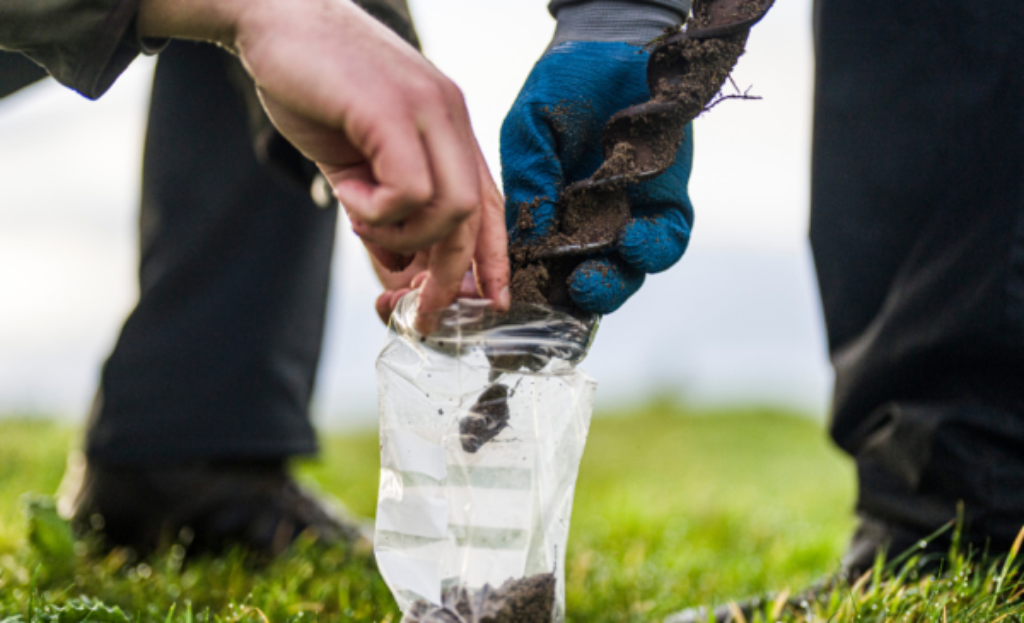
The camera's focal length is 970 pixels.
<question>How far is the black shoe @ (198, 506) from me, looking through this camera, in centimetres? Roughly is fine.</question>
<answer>70 centimetres, roughly.</answer>
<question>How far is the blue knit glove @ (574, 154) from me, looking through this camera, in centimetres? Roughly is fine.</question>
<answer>44 centimetres, roughly.</answer>
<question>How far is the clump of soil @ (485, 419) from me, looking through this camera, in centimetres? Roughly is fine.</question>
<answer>41 centimetres, roughly.</answer>
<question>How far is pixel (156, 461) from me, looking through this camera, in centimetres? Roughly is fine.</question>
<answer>70 centimetres, roughly.</answer>
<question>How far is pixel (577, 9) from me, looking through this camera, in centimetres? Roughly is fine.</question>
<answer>46 centimetres, roughly.</answer>
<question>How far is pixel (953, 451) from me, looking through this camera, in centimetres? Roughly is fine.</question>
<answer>55 centimetres, roughly.</answer>
